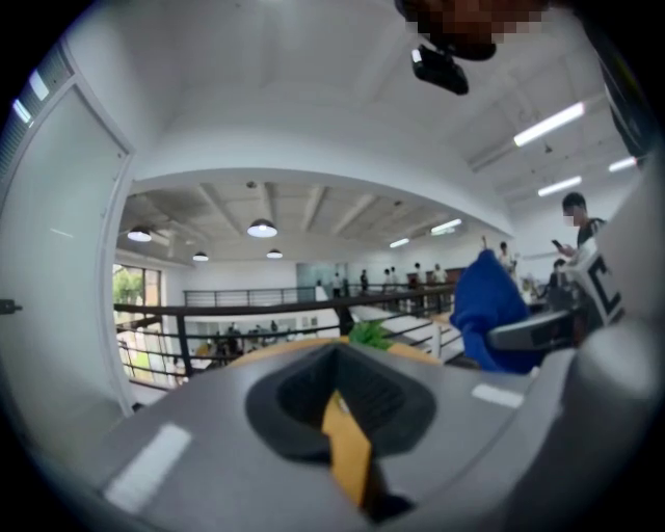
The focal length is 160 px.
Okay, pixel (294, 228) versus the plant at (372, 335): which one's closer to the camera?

plant at (372, 335)

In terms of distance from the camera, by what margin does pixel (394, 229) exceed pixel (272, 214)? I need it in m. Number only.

0.84

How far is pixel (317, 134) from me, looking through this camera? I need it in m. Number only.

1.36

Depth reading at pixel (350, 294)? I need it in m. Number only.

5.70

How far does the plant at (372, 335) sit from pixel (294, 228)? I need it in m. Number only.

5.41

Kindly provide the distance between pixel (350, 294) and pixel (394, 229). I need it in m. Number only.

2.83

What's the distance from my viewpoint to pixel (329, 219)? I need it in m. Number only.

5.04

